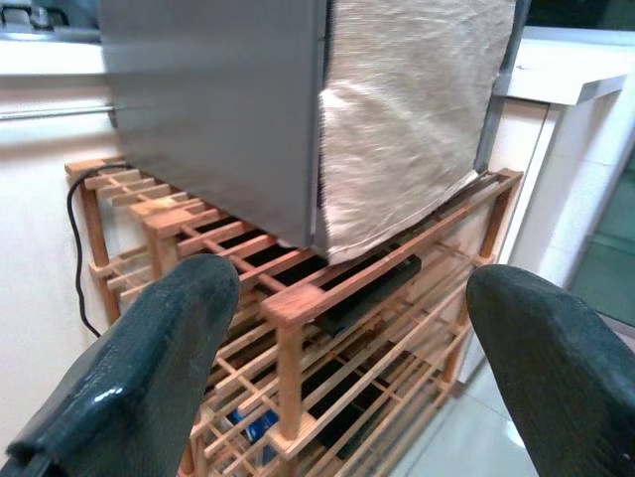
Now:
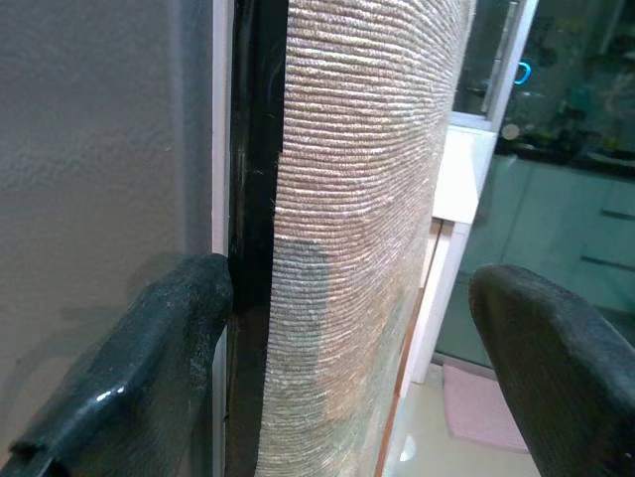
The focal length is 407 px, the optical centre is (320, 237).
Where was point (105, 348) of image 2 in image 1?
on the gripper
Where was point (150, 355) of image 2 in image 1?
on the gripper
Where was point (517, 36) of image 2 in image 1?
out of view
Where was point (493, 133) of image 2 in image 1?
out of view
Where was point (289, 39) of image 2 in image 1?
out of view
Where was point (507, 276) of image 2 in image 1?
on the gripper
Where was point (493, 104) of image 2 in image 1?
out of view
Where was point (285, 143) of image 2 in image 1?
out of view
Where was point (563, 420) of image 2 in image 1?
on the gripper
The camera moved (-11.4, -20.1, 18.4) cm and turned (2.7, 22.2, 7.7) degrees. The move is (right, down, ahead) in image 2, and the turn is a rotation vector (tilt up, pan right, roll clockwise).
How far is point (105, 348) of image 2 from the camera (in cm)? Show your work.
Same point in image 1: it moves with the camera, so can't triangulate
Depth ≈ 6.2 cm
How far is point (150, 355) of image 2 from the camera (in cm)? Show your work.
Same point in image 1: it moves with the camera, so can't triangulate
Depth ≈ 6.1 cm
